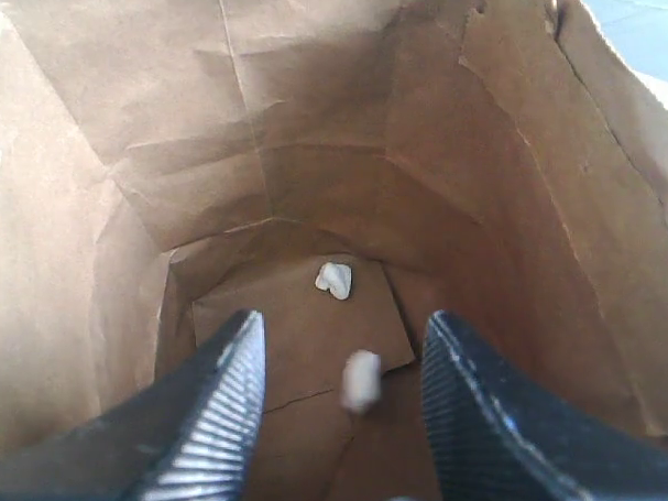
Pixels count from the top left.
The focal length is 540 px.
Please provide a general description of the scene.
The camera looks down into a creased brown paper bag. A small, crumpled-looking white object rests at the bottom, and a blurry whitish object appears nearer to the camera. Two dark, ridged gripper fingers extend into view from the lower edge.
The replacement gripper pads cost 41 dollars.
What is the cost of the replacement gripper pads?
The replacement gripper pads cost 41 dollars.
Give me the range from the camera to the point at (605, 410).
16.8 centimetres
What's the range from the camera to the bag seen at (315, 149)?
28.4 centimetres
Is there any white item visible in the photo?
Yes, there is.
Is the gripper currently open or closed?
The gripper is open.
